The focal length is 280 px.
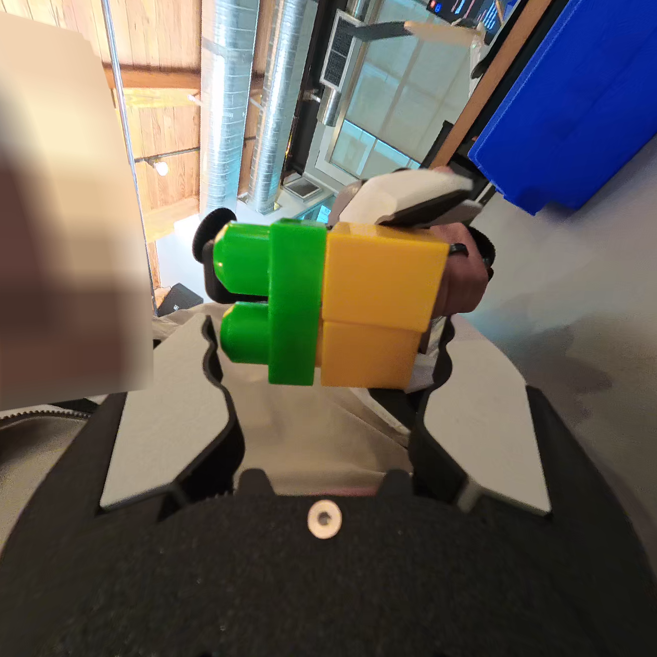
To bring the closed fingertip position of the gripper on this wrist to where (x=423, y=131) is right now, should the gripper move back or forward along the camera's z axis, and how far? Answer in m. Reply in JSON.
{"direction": "forward", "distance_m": 4.178}

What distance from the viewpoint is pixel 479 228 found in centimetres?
53.0

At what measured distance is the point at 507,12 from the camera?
3.488 ft

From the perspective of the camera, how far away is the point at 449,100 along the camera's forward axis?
3.96 meters

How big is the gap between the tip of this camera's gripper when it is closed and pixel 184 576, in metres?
0.11

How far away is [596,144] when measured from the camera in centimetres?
21.5

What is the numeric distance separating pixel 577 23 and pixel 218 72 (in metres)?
3.10

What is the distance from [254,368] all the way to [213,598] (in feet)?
1.03

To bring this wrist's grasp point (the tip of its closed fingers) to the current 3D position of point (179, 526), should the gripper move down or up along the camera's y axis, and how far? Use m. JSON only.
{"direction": "down", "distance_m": 0.044}

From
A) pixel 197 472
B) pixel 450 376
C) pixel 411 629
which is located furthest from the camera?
pixel 450 376

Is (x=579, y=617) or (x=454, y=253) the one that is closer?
(x=579, y=617)

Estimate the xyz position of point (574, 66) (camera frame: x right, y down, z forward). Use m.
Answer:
(0.174, -0.185, 0.195)

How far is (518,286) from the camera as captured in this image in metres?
0.26

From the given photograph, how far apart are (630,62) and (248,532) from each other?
1.112 feet

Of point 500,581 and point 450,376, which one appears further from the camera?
point 450,376

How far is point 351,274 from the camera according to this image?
94 mm

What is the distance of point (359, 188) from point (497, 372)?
4.04 inches

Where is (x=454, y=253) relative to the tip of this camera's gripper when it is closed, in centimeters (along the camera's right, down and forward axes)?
(8.2, -3.9, 3.6)

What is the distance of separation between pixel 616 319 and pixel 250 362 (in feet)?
0.61

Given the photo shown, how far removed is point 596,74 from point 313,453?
1.254 feet

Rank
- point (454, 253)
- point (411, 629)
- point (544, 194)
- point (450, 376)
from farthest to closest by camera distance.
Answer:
point (544, 194) → point (454, 253) → point (450, 376) → point (411, 629)

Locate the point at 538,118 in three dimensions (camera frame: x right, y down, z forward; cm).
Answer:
(16.3, -16.3, 21.4)

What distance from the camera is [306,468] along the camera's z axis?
27.5 cm

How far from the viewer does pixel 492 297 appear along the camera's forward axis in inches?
11.70

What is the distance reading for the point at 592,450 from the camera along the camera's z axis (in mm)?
117

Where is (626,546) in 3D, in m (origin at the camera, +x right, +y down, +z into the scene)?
(0.053, 0.039, 0.049)

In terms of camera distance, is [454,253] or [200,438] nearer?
[200,438]
